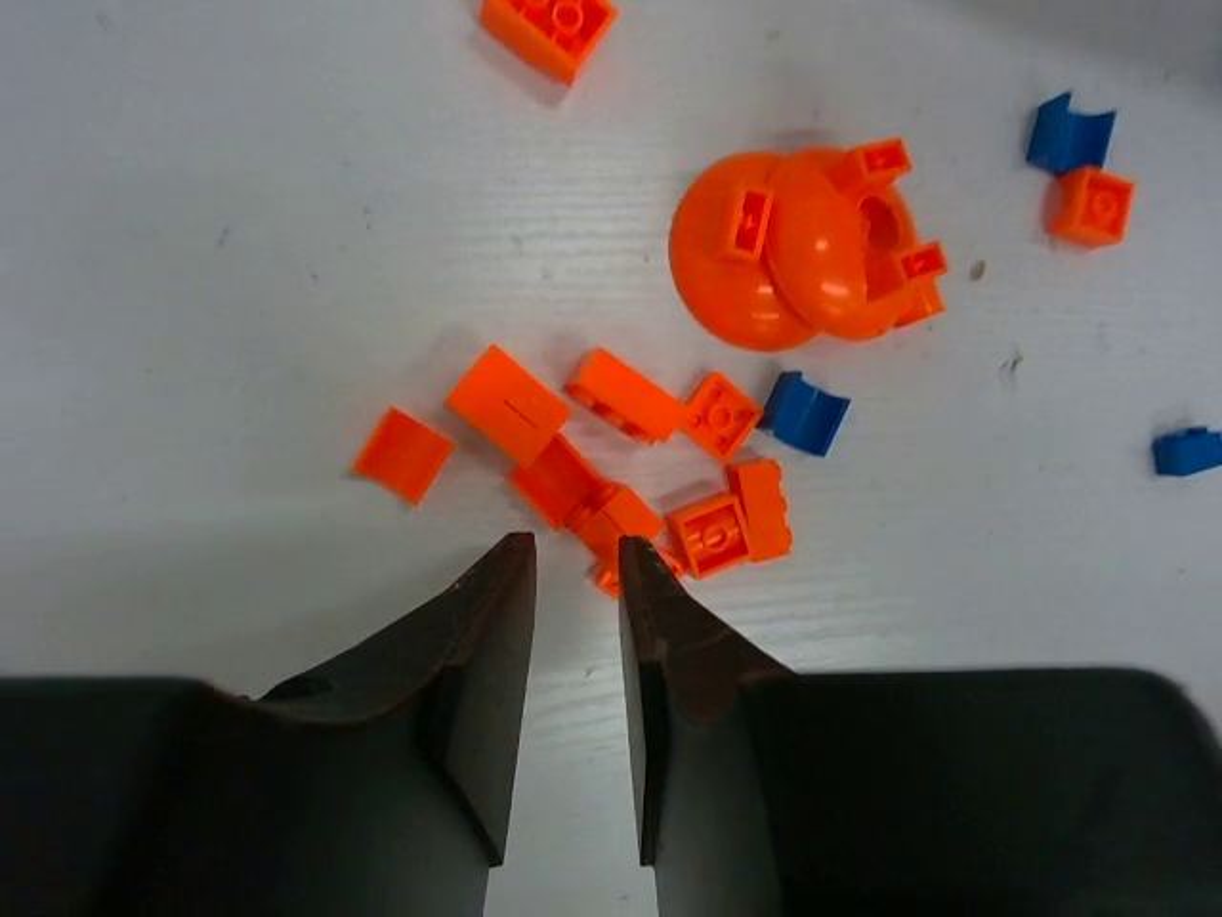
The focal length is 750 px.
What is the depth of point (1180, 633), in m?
0.217
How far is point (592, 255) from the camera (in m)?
0.171
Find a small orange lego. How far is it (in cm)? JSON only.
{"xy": [405, 457], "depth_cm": 15.9}
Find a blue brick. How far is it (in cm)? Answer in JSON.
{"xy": [804, 415], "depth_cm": 18.0}
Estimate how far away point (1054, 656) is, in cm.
20.8
